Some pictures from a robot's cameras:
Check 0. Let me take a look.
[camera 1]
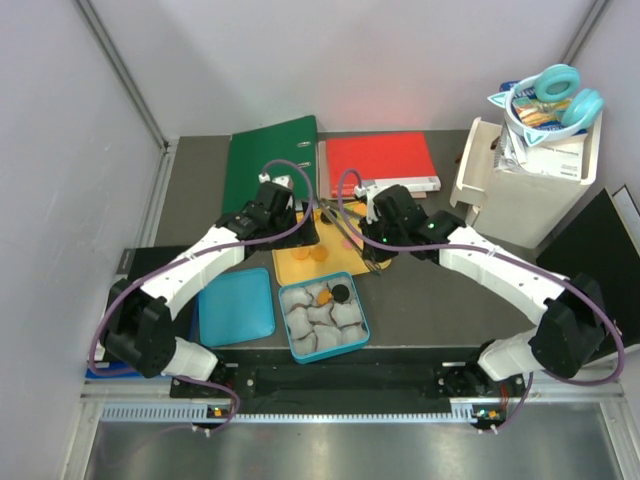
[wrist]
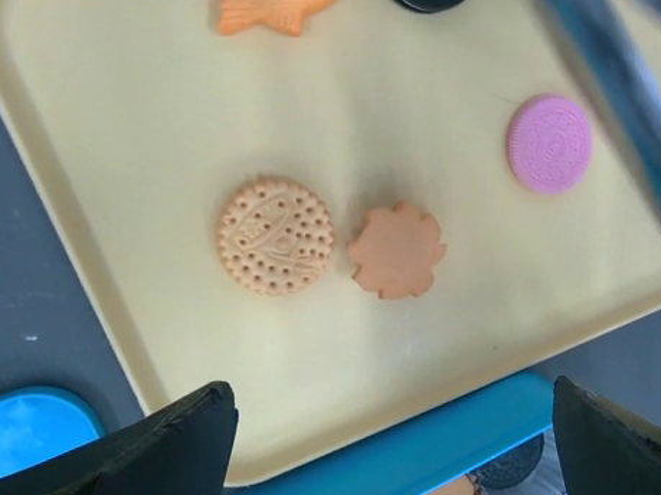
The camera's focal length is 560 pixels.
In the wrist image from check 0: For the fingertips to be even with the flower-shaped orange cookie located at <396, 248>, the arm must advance 0.102 m.
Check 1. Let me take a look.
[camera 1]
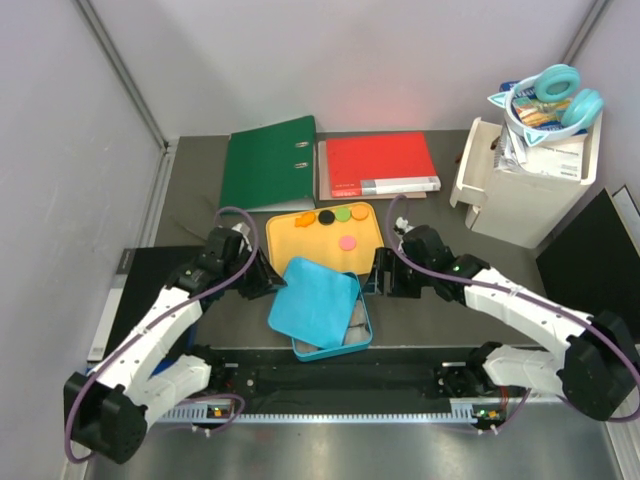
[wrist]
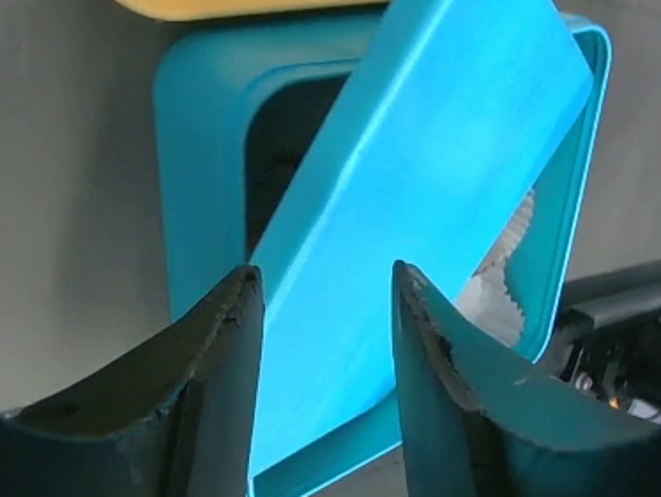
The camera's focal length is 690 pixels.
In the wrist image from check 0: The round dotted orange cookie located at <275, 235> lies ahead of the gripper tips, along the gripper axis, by 0.094 m.
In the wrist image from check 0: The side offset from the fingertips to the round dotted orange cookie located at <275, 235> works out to 0.048 m left.
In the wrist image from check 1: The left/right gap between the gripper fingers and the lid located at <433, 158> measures 0.033 m right.
